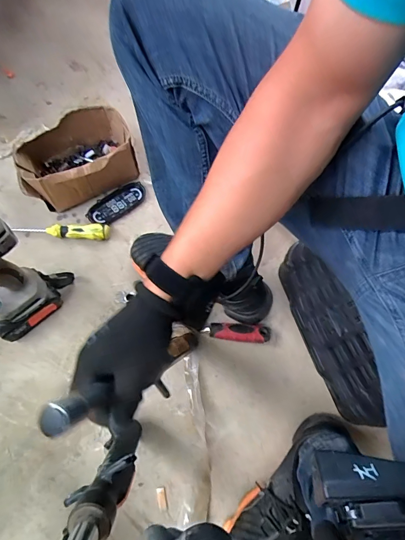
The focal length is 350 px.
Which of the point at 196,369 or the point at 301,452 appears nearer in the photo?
the point at 301,452

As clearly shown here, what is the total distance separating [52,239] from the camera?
67.5 cm

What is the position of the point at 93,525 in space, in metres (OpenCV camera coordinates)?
(-0.106, 0.250, 0.339)

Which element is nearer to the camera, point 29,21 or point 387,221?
point 387,221

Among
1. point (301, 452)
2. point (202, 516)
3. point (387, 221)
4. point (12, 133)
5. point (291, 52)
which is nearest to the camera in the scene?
point (291, 52)

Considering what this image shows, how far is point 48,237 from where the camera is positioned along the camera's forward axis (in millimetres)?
677

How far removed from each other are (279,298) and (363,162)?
0.35 meters

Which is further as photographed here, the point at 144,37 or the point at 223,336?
the point at 223,336

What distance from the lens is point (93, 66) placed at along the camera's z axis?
88.2 cm

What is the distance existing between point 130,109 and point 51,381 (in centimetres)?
64.5

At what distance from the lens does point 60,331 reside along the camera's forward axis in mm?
613

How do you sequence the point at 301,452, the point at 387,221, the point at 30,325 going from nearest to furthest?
the point at 387,221 → the point at 301,452 → the point at 30,325

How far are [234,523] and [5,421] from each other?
15.17 inches

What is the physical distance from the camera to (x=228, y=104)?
0.35 metres

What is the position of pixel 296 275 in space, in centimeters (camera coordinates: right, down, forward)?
(15.7, 1.0, 58.3)

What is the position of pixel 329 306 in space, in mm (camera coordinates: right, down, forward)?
(193, 55, 528)

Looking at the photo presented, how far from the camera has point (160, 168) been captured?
486mm

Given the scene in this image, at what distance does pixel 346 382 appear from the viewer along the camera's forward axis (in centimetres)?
52.3

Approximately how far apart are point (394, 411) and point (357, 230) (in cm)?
17.2

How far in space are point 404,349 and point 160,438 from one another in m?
0.40

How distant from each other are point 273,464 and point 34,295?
0.46m

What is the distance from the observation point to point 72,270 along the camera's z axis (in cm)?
66.0

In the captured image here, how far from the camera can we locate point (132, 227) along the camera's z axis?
2.271 ft
